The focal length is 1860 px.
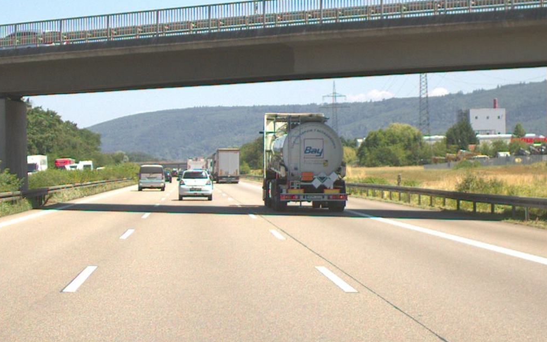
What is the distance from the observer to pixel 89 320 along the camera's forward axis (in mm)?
18641

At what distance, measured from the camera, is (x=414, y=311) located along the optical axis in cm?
1987

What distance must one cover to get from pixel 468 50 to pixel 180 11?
11654 mm

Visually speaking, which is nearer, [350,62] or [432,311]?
[432,311]

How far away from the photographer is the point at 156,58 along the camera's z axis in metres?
70.5

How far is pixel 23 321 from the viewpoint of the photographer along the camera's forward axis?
18428 millimetres

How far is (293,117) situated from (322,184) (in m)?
7.34

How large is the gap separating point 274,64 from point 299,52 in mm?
1237

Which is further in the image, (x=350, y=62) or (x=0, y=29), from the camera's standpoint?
(x=0, y=29)

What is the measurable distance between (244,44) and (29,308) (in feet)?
150

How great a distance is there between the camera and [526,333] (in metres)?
17.5

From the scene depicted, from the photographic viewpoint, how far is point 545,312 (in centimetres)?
1985

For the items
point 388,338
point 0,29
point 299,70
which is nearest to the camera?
point 388,338

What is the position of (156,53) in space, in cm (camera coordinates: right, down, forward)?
(-439, -439, 6958)

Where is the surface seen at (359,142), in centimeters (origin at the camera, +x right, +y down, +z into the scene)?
(303, -100, 6574)

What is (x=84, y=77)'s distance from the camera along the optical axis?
72994mm

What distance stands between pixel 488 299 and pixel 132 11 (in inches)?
1909

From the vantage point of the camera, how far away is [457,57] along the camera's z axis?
61893 mm

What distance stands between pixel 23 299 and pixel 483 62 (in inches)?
1634

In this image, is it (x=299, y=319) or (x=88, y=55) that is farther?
(x=88, y=55)

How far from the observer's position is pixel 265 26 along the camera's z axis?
66133mm

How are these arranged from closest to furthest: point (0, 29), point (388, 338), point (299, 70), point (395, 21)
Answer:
1. point (388, 338)
2. point (395, 21)
3. point (299, 70)
4. point (0, 29)

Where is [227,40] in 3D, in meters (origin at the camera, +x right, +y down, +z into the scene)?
(-1.63, -4.58, 65.89)
